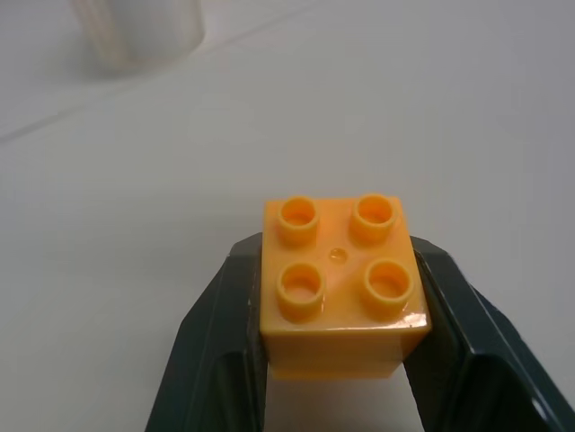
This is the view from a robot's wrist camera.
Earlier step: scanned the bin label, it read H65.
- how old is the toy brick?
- Can't tell its age from a photo.
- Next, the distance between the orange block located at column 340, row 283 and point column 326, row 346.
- 0.5 inches
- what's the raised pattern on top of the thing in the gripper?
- four hollow round studs
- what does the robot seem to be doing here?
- It looks like it's gripping a toy brick, probably to pick it up or place it somewhere.
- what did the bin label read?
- The bin label read H65.
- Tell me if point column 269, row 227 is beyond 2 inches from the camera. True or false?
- true
